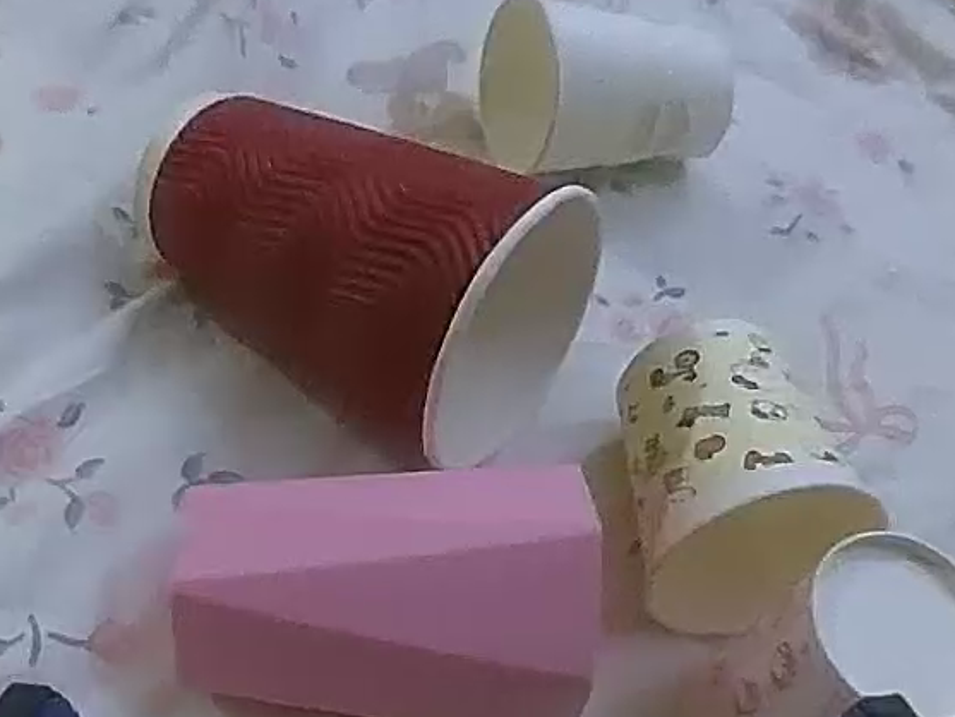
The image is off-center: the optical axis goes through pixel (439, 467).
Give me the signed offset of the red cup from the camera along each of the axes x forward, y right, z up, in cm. (26.0, -1.0, 3.5)
